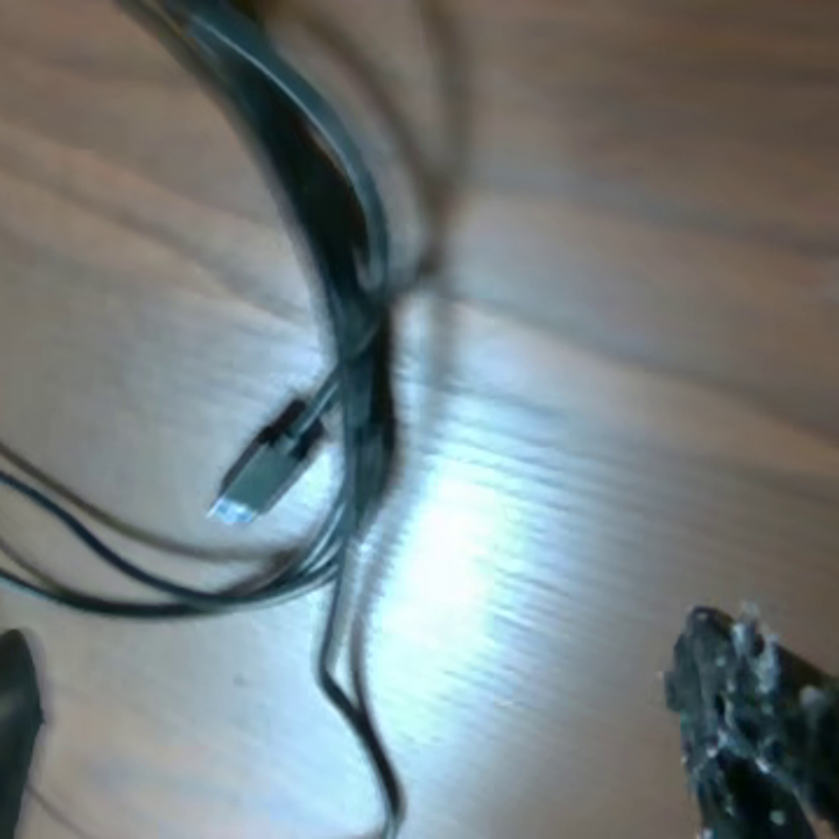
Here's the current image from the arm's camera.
**Question:** Left/right offset of the small plug near [276, 457] with respect to the end effector? (Unit: cm) Digits only. Count right as positive.
**Answer:** -1.8

**Question:** Teleop check — nudging the hand 23 cm forward, would it still be short of the small plug near [276, 457]? True or false?
**Answer:** false

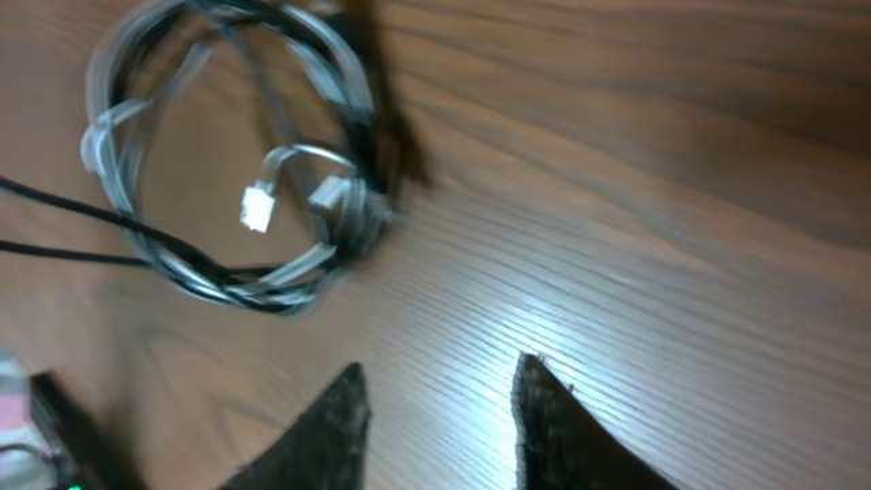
**Question:** Left/right offset of the small white plug near [259, 203] with respect to the end effector? (Unit: cm) Digits only. Count right as positive.
**Answer:** -10.9

**Question:** Teleop check — nudging the hand 11 cm forward, would it still be short of the small white plug near [259, 203]? True or false?
**Answer:** true

